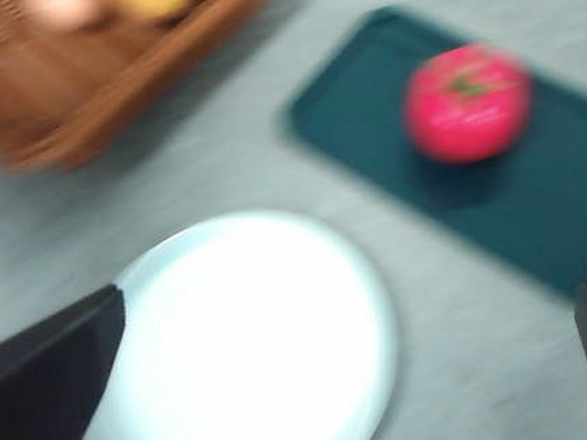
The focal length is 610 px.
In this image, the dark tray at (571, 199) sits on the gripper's right.
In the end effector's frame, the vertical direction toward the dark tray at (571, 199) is down.
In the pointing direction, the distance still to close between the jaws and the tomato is 11.3 inches.
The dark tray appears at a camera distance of 17.0 inches.
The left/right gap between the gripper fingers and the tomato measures 3.1 inches to the right.
